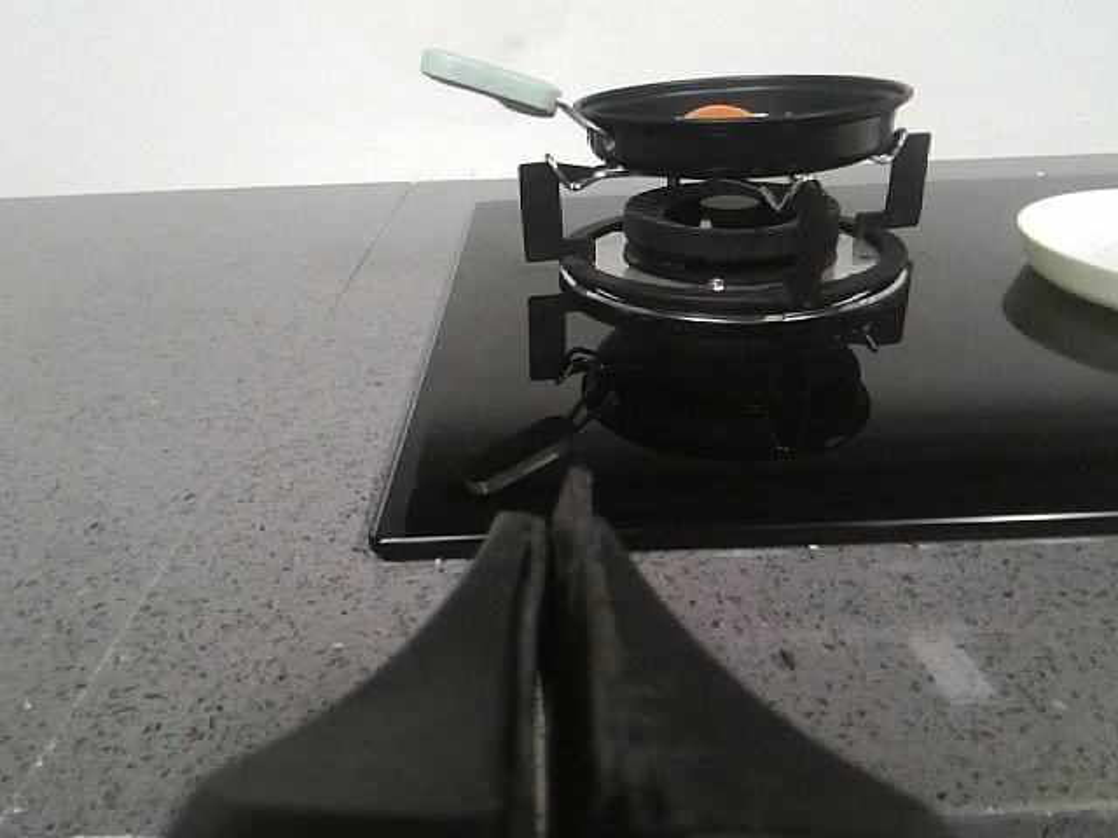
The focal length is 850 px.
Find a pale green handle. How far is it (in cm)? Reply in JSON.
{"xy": [491, 82], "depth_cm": 37.6}
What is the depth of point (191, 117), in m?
0.681
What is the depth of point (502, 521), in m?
0.117
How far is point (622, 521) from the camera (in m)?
0.253
